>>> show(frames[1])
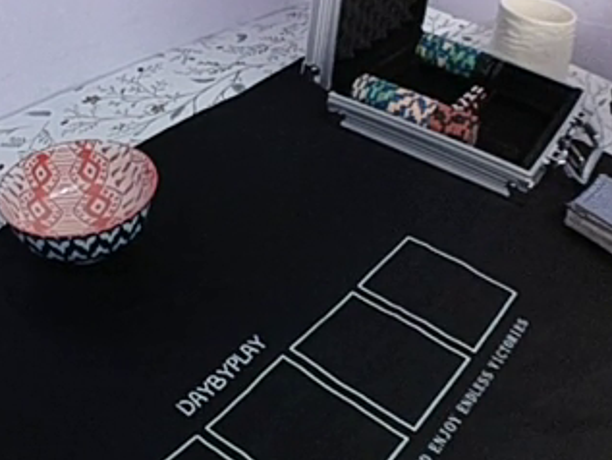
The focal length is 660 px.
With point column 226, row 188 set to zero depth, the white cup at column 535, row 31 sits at five inches.
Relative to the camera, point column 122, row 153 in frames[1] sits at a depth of nineteen inches.
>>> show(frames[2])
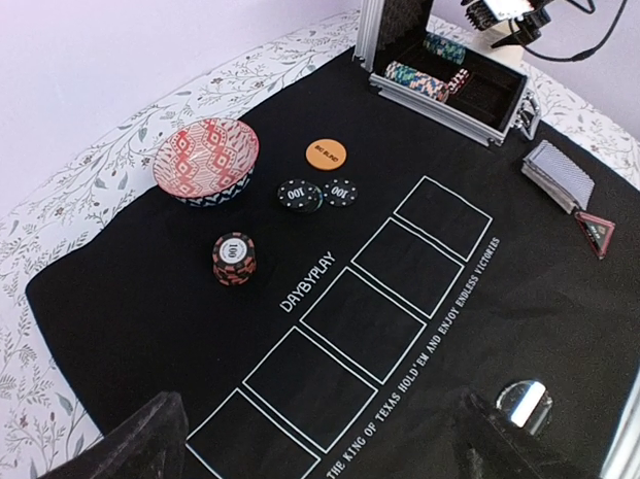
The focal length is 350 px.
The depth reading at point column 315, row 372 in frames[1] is sixteen inches.
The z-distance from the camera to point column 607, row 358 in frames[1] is seventeen inches.
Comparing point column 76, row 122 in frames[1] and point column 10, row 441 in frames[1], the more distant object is point column 76, row 122 in frames[1].
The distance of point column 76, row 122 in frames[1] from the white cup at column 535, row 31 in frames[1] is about nineteen inches.
